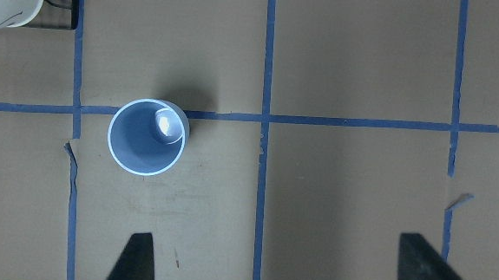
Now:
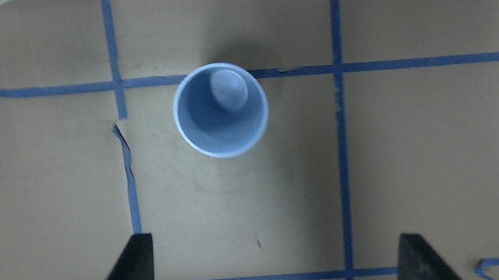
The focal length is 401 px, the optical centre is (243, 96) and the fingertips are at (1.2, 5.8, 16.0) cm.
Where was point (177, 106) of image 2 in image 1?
[113, 129]
